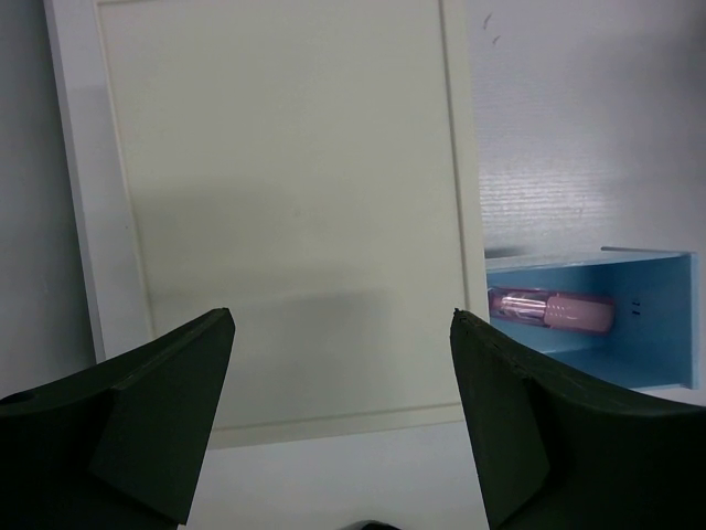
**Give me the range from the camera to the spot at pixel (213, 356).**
5.2 inches

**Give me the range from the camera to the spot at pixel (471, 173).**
8.2 inches

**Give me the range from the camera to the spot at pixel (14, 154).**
14.4 inches

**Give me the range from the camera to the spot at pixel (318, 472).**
15.3 inches

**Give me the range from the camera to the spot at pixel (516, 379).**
3.5 inches

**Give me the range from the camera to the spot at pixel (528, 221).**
14.5 inches

